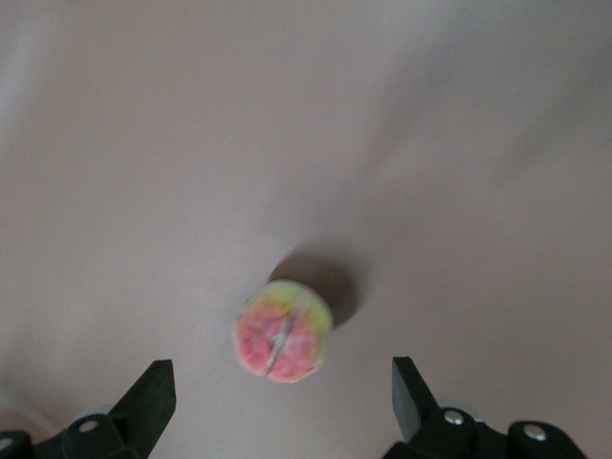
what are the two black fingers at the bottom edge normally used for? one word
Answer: gripping
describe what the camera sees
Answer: A small round pink and yellow-green object, possibly a fruit, sits on a plain pale surface with two black gripper fingers at the bottom edge.
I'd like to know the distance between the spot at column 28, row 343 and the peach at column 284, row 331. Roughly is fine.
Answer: About 35 cm apart.
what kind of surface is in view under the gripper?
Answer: plain, pale greyish surface
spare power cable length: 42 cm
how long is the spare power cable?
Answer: 42 cm
